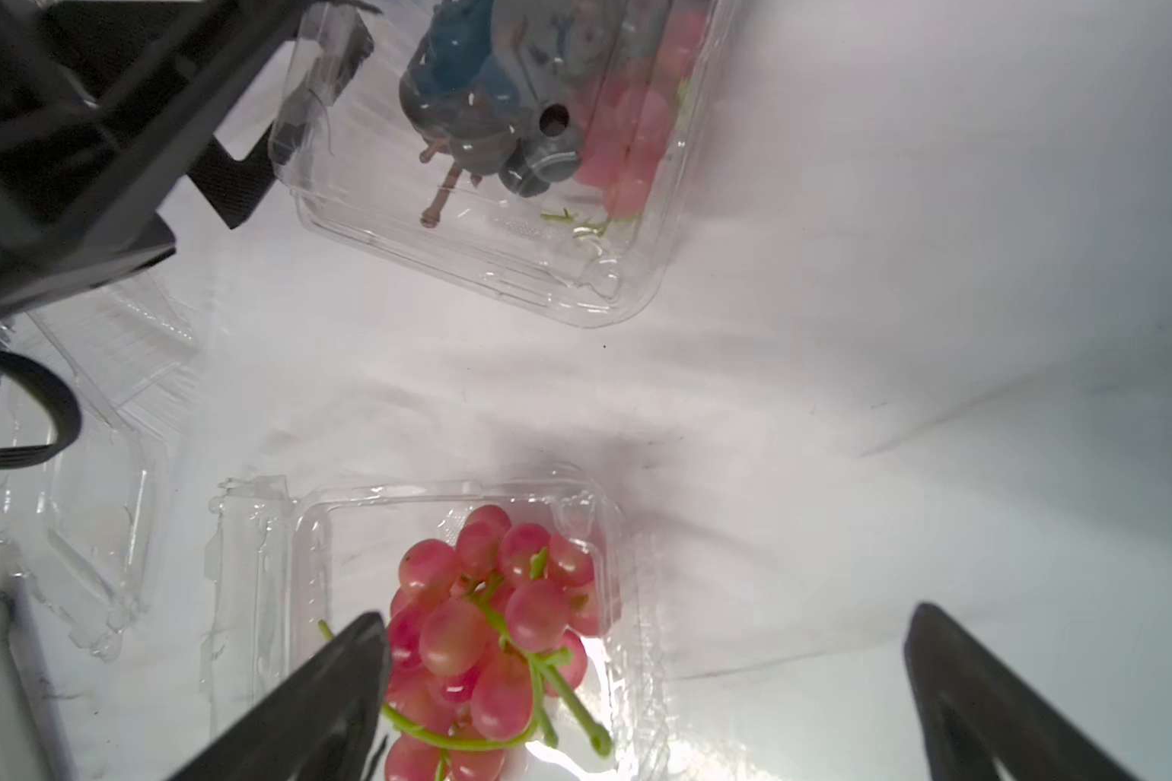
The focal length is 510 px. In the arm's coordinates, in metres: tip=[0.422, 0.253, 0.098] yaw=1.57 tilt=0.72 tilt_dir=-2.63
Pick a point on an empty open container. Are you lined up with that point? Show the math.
Empty open container: pixel (98, 476)
Going straight down, the gripper lands at: (742, 561)
Gap right in the image ≈ -0.436 m
Gap up in the image ≈ 0.014 m
Image right, in the arm's axes = (cos(yaw), sin(yaw)) = (cos(1.57), sin(1.57)) = (0.001, 1.000)
Image up, in the arm's axes = (-sin(yaw), cos(yaw)) = (-1.000, 0.001)
Move = gap right · image right + gap up · image up = -0.436 · (0.001, 1.000) + 0.014 · (-1.000, 0.001) = (-0.014, -0.436) m
Target = tip + move = (0.422, 0.253) + (-0.014, -0.436) = (0.408, -0.183) m
Length of the move = √((-0.014)² + (-0.436)²) = 0.436 m
Lined up (within 0.02 m)? 0.436 ≥ 0.02, so no
